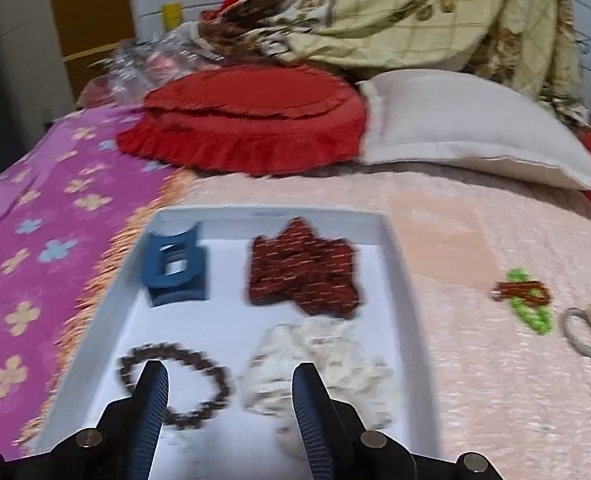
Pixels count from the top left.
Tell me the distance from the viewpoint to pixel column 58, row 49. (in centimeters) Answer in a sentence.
From the lens, pixel column 58, row 49 is about 100.0 cm away.
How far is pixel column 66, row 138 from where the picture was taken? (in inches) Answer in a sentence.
Pixel column 66, row 138 has a depth from the camera of 20.7 in.
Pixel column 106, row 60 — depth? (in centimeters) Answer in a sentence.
From the lens, pixel column 106, row 60 is about 80.8 cm away.
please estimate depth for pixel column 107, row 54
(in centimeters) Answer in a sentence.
Pixel column 107, row 54 has a depth from the camera of 101.9 cm.
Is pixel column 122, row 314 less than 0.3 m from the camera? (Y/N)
Y
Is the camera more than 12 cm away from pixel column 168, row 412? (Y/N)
Y
